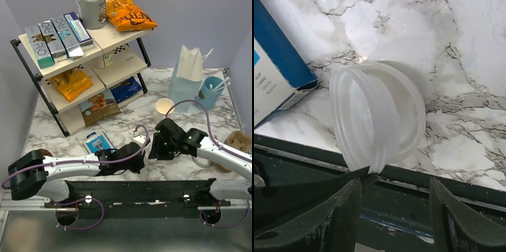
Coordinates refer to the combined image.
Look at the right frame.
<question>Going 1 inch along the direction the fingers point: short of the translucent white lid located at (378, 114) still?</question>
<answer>Yes</answer>
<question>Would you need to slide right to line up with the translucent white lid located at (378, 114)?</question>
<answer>No</answer>
